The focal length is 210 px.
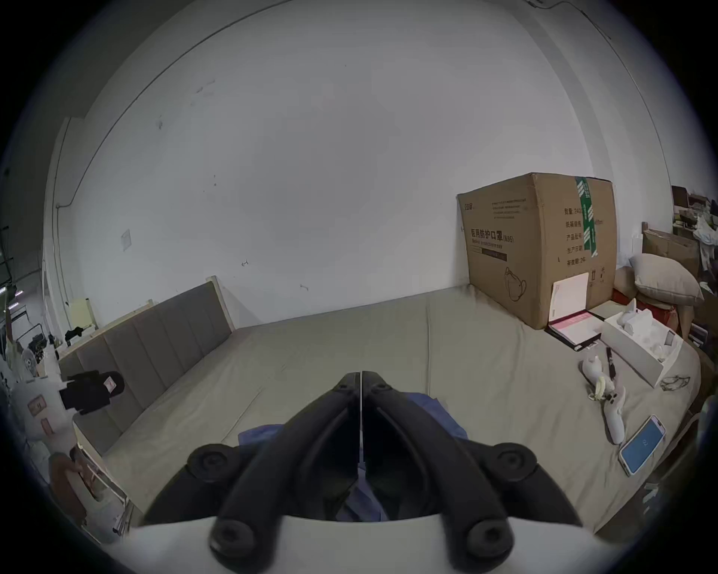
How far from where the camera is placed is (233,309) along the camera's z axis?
123.2 cm

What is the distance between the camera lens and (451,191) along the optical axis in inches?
38.68

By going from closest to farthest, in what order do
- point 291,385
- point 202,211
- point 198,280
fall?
point 291,385
point 202,211
point 198,280

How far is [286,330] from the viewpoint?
40.99 inches

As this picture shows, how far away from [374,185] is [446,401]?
987mm

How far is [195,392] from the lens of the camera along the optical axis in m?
0.591

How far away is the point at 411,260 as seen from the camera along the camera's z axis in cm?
109.8

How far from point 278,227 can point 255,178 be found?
1.066ft

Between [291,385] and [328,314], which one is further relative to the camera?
[328,314]

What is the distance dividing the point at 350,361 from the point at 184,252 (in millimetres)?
1368

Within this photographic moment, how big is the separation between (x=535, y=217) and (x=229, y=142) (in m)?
1.550

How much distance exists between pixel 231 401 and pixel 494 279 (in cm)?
110.8

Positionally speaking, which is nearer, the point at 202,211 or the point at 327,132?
the point at 327,132

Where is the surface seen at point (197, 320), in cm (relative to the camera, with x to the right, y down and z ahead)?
(-87.9, 18.3, 93.4)

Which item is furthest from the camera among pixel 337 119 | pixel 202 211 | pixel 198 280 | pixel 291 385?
pixel 198 280

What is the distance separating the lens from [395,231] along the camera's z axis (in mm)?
1062

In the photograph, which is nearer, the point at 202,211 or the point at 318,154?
the point at 318,154

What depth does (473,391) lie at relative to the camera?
0.408m

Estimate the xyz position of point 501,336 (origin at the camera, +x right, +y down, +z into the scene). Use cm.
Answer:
(45.5, 15.8, 56.9)

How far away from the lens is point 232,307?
4.028ft

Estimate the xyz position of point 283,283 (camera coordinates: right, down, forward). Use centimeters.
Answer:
(-43.1, -2.2, 116.8)

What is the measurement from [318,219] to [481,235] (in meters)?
0.808

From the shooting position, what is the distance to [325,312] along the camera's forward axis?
1203mm
